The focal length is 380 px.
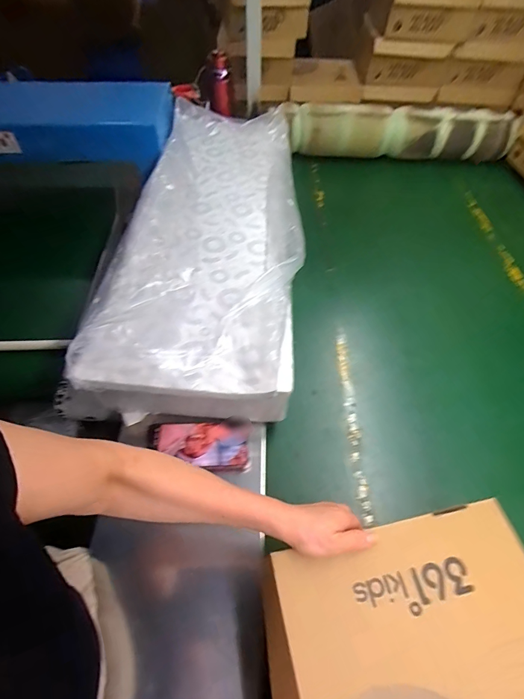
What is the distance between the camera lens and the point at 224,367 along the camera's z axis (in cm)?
56.6

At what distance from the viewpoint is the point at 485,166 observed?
1229 millimetres

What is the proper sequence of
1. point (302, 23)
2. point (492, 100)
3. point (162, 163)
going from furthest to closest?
1. point (492, 100)
2. point (302, 23)
3. point (162, 163)

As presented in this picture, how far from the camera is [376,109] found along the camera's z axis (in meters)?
1.161

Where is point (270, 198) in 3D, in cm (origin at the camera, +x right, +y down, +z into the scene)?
(1.8, -33.6, 84.4)

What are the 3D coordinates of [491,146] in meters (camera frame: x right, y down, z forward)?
(0.731, -0.647, 1.207)

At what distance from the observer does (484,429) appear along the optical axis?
2.253 ft

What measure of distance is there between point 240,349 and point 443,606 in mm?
405

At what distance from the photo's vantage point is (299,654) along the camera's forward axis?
0.382 meters

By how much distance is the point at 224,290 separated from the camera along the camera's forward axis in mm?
673

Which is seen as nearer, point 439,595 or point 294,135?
point 439,595

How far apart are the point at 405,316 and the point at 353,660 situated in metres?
0.670

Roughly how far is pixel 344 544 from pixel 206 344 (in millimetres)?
320

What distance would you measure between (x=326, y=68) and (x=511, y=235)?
820 mm

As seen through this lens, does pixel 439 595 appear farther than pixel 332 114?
No

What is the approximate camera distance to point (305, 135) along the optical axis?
1173 millimetres

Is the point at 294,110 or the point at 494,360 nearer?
the point at 494,360

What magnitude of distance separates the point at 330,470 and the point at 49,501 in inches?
17.03

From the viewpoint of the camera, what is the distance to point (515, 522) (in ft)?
1.938

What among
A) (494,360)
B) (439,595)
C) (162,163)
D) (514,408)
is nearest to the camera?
(439,595)

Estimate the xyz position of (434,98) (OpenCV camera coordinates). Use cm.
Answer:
(57.6, -83.7, 126.6)

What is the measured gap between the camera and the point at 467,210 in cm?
108.1

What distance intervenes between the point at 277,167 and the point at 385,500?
0.773 m
